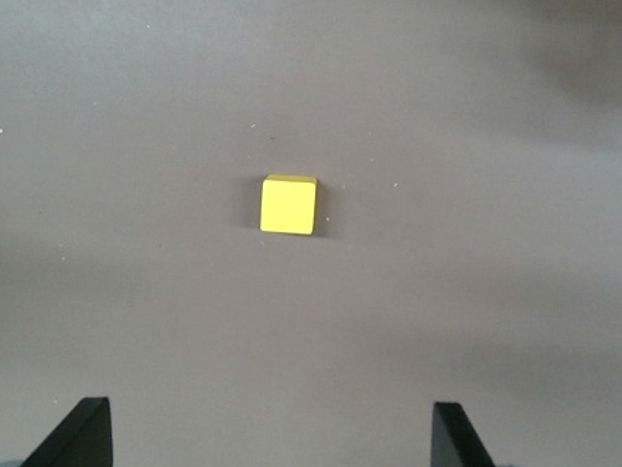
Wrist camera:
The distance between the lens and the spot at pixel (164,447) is 0.635 m.
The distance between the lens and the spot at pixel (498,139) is 0.539 m.
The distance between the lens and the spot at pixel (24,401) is 0.631 m.
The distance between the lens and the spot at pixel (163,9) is 0.527 m.
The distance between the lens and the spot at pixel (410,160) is 0.548 m.
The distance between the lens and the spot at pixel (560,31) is 0.513 m.
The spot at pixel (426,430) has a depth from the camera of 0.613 m.
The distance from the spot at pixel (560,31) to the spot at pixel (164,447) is 0.611 m.
